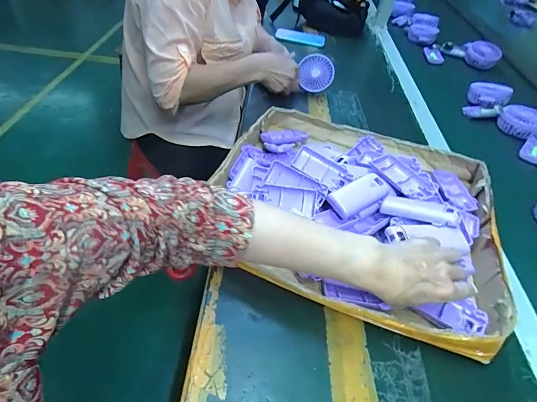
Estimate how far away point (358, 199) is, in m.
0.499
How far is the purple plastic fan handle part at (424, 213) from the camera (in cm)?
47.0
